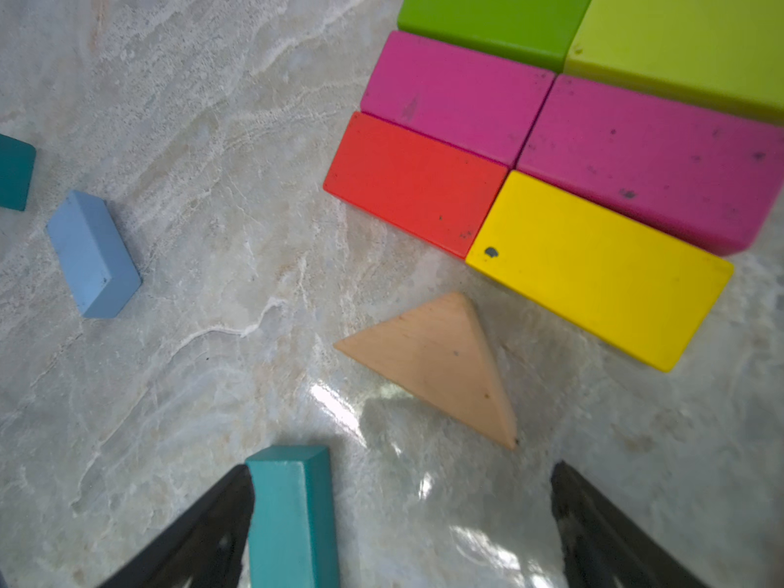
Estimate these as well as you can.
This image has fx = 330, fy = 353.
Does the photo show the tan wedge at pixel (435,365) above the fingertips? yes
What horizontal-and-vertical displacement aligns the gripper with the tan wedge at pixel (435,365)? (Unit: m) right by 0.007 and up by 0.031
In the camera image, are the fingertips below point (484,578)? no
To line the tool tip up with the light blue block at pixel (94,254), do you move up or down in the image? up
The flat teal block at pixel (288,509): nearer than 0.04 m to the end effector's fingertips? no
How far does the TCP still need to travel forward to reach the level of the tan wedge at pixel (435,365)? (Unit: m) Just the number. 0.010
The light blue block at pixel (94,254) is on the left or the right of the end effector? left
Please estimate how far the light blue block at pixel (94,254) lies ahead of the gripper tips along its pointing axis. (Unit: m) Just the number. 0.091
